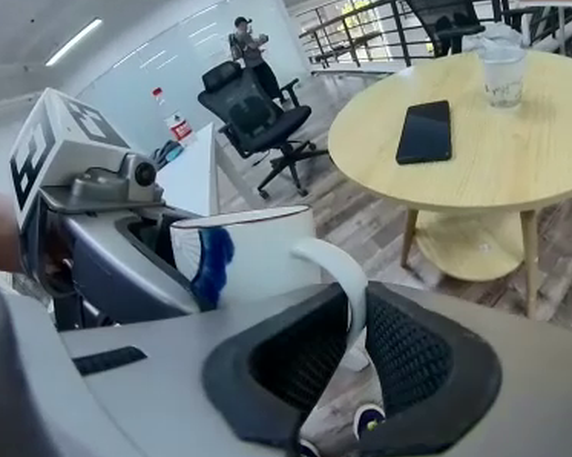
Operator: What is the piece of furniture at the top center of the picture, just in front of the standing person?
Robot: A black office chair
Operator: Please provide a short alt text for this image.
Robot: A gripper grasps a white mug by the handle in a room with a round table.
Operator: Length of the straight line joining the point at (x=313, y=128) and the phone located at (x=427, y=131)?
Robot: 242.7 centimeters
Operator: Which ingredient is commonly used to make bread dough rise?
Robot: Yeast
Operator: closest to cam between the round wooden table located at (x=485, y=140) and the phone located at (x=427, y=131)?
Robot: the round wooden table
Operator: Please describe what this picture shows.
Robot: A gripper holds a white mug by its handle in a bright office-like room containing a round wooden table, a black office chair, and a person standing in the background.
